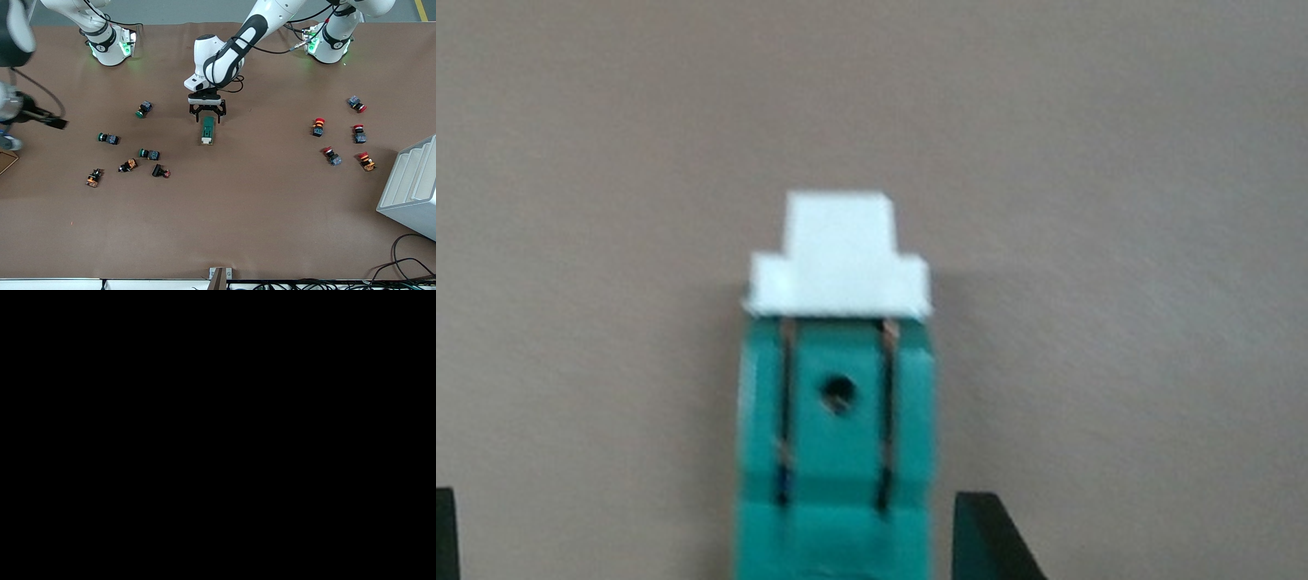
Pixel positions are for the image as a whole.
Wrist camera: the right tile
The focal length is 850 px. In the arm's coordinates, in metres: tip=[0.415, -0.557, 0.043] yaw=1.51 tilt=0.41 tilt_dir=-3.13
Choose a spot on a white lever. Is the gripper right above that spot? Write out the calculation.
White lever: pixel (840, 261)
Spot straight below the gripper: (725, 530)
Offset right in the image ≈ 0.029 m
Offset up in the image ≈ 0.057 m
Image right, in the arm's axes = (cos(yaw), sin(yaw)) = (cos(1.51), sin(1.51)) = (0.061, 0.998)
Image up, in the arm's axes = (-sin(yaw), cos(yaw)) = (-0.998, 0.061)
Move = offset right * image right + offset up * image up = 0.029 * (0.061, 0.998) + 0.057 * (-0.998, 0.061) = (-0.055, 0.032) m
New position = tip + move = (0.415, -0.557) + (-0.055, 0.032) = (0.360, -0.525) m
Distance to move = sqrt((-0.055)^2 + 0.032^2) = 0.064 m
Lined up (within 0.02 m)? 0.064 >= 0.02, so no
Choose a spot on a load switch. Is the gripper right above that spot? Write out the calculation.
Load switch: pixel (835, 564)
Spot straight below the gripper: (725, 530)
Offset right in the image ≈ 0.026 m
Offset up in the image ≈ -0.006 m
Image right, in the arm's axes = (cos(yaw), sin(yaw)) = (cos(1.51), sin(1.51)) = (0.061, 0.998)
Image up, in the arm's axes = (-sin(yaw), cos(yaw)) = (-0.998, 0.061)
Move = offset right * image right + offset up * image up = 0.026 * (0.061, 0.998) + (-0.006) * (-0.998, 0.061) = (0.008, 0.026) m
New position = tip + move = (0.415, -0.557) + (0.008, 0.026) = (0.423, -0.531) m
Distance to move = sqrt(0.008^2 + 0.026^2) = 0.027 m
Lined up (within 0.02 m)? 0.027 >= 0.02, so no
